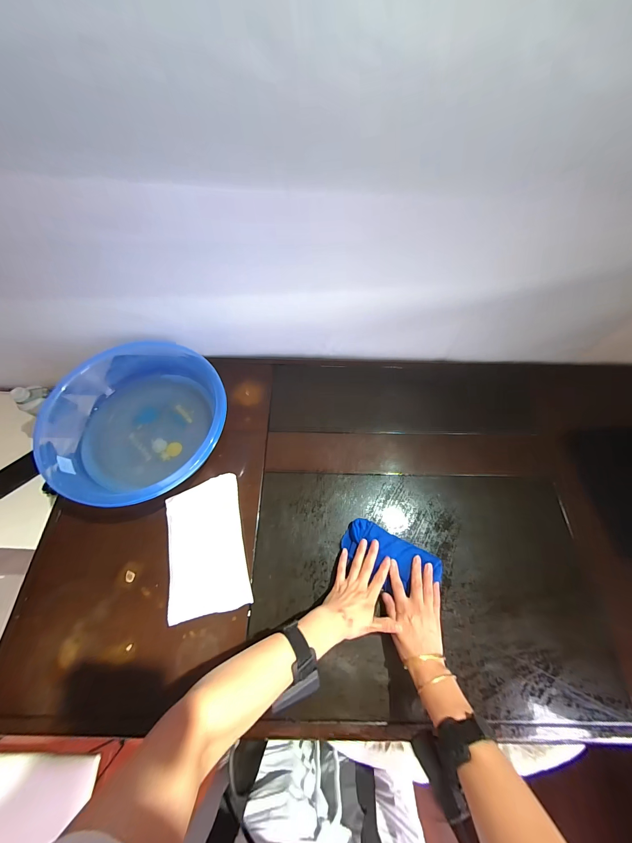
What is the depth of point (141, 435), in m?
0.506
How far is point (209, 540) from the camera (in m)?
0.524
